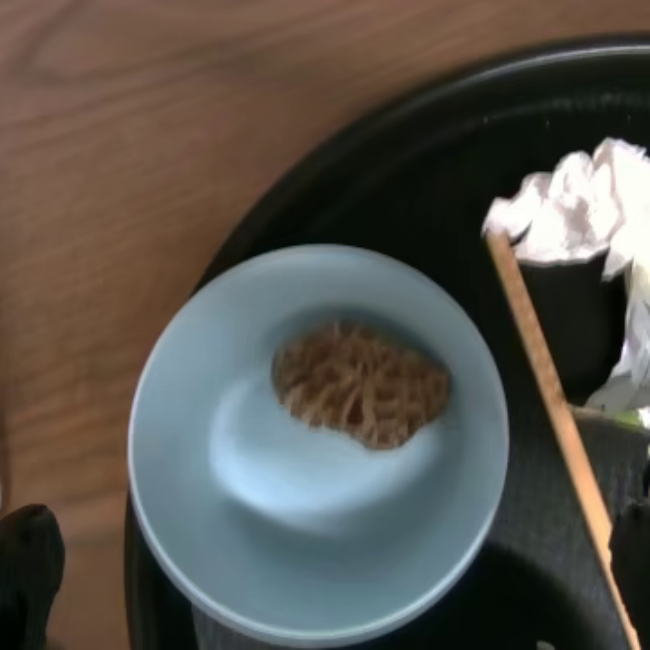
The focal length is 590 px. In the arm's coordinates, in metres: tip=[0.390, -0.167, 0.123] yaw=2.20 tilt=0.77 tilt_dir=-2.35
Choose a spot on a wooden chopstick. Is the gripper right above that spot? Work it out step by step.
Wooden chopstick: at (596, 517)
Where the gripper would land: (386, 518)
Error right in the picture ≈ 0.074 m
Error up in the picture ≈ 0.002 m
Picture right, in the arm's axes = (cos(yaw), sin(yaw)) = (cos(2.20), sin(2.20)) = (-0.589, 0.808)
Picture up, in the arm's axes = (-sin(yaw), cos(yaw)) = (-0.808, -0.589)
Move = error right × picture right + error up × picture up = 0.074 × (-0.589, 0.808) + 0.002 × (-0.808, -0.589) = (-0.045, 0.059) m
New position = tip + move = (0.390, -0.167) + (-0.045, 0.059) = (0.345, -0.108) m
Distance to move = √((-0.045)² + 0.059²) = 0.074 m
Lined up (within 0.02 m)? 0.074 ≥ 0.02, so no
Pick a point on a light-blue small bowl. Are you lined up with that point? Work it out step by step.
Light-blue small bowl: at (316, 533)
Where the gripper would land: (386, 518)
Error right in the picture ≈ -0.026 m
Error up in the picture ≈ -0.006 m
Picture right, in the arm's axes = (cos(yaw), sin(yaw)) = (cos(2.20), sin(2.20)) = (-0.589, 0.808)
Picture up, in the arm's axes = (-sin(yaw), cos(yaw)) = (-0.808, -0.589)
Move = error right × picture right + error up × picture up = -0.026 × (-0.589, 0.808) + (-0.006) × (-0.808, -0.589) = (0.020, -0.017) m
New position = tip + move = (0.390, -0.167) + (0.020, -0.017) = (0.410, -0.184) m
Distance to move = √(0.020² + (-0.017)²) = 0.026 m
Lined up (within 0.02 m)? 0.026 ≥ 0.02, so no
